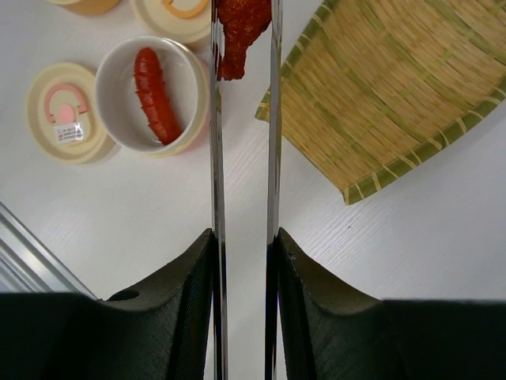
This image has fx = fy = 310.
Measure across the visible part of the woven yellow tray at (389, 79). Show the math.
Real size ≈ 17.9 cm
Edges: (283, 102), (500, 102)
Apparent size = 500 − 283 = 217 px
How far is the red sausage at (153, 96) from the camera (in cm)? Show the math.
Real size ≈ 2.5 cm
Edges: (141, 101), (166, 93)
Apparent size = √((166 − 141)² + (101 − 93)²) = 26 px
Distance from the camera = focal length × real size / apparent size = 310 × 2.5 / 26 = 29.8 cm
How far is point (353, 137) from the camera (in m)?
0.292
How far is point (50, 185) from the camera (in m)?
0.391
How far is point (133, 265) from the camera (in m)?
0.383
